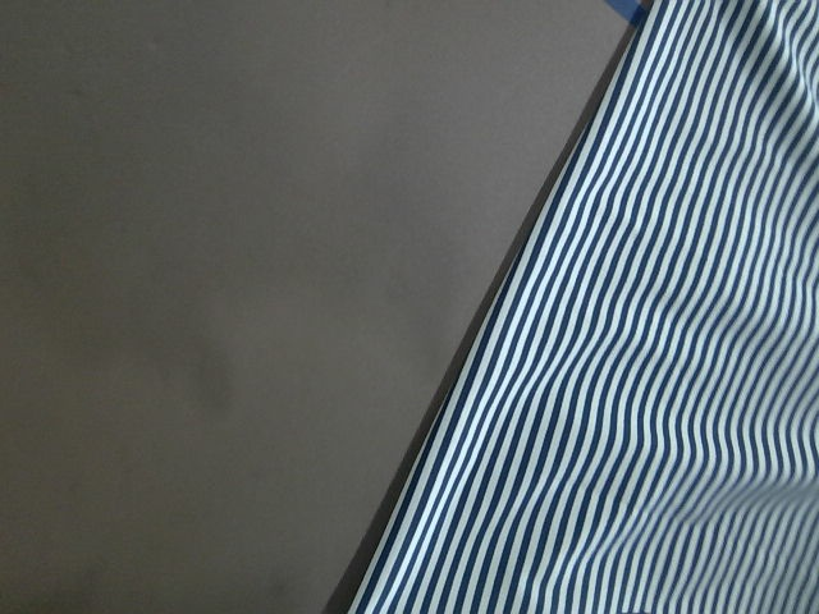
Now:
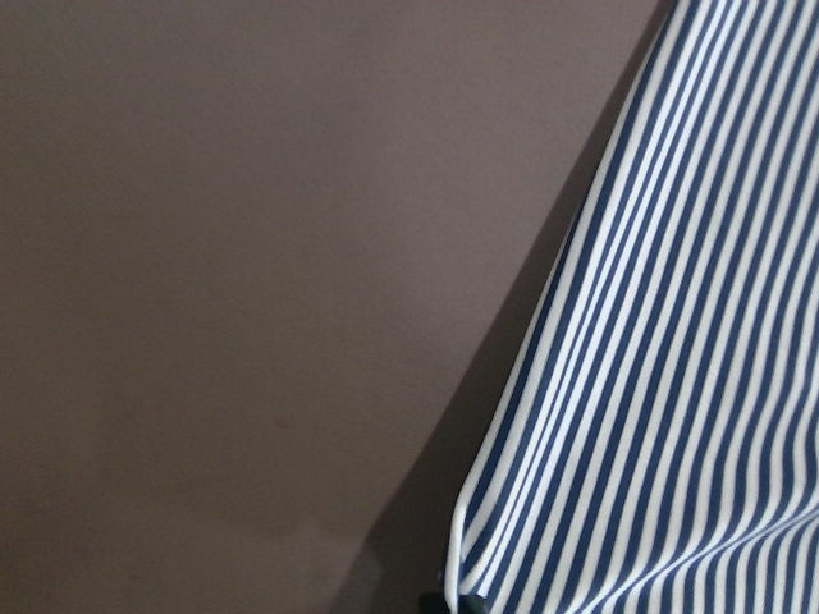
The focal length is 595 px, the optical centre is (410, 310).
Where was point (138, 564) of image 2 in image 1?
[142, 581]
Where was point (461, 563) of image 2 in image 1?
[387, 574]
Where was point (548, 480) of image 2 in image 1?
[453, 511]
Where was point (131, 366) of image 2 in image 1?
[137, 430]
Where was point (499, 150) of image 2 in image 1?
[428, 266]
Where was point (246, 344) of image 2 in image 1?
[229, 413]
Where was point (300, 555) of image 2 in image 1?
[267, 570]
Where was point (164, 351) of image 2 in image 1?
[164, 418]
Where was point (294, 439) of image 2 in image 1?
[265, 484]
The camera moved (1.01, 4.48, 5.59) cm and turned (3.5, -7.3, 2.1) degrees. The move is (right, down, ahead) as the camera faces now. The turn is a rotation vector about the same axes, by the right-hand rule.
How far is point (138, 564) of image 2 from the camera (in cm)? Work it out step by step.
In image 1: (142, 581)
Lens distortion: small
Without the rotation = (142, 581) rotated by (-3.5, 7.3, -2.1) degrees = (233, 620)
Disparity in x = 233 - 138 = 95 px
Pixels from centre = 233 - 410 = -177 px
Depth = (focal length × move right - pixels from centre × move ahead) / disparity = (595 × 1.01 - (-177) × 5.59) / 95 = (600.95 - (-989.43)) / 95 = 1590.38 / 95 = 16.7 cm
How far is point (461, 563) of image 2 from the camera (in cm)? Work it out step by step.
In image 1: (387, 574)
Lens distortion: small
Without the rotation = (387, 574) rotated by (-3.5, 7.3, -2.1) degrees = (474, 619)
Disparity in y = 619 - 563 = 56 px
Pixels from centre = 619 - 310 = 309 px
Depth = (focal length × move down - pixels from centre × move ahead) / disparity = (595 × 4.48 - 309 × 5.59) / 56 = (2665.6 - 1727.31) / 56 = 938.29 / 56 = 16.8 cm
